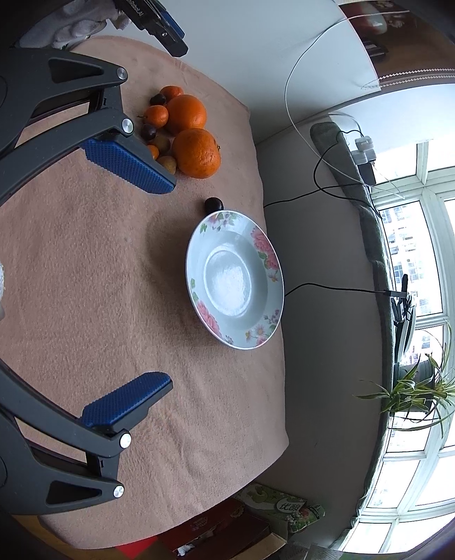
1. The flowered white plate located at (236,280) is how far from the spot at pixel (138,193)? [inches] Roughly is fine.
7
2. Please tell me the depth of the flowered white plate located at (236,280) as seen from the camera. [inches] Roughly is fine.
12
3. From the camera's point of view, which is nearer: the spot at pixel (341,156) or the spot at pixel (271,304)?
spot at pixel (271,304)
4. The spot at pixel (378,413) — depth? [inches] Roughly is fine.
13
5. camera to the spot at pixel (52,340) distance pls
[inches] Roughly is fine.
5
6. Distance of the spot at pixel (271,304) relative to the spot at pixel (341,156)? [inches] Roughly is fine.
16
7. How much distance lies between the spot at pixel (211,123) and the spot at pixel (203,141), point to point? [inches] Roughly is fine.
7
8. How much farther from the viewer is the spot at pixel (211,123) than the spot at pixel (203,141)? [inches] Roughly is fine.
5
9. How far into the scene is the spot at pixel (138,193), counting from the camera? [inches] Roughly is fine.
8
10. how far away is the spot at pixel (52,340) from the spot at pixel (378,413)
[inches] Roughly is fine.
23
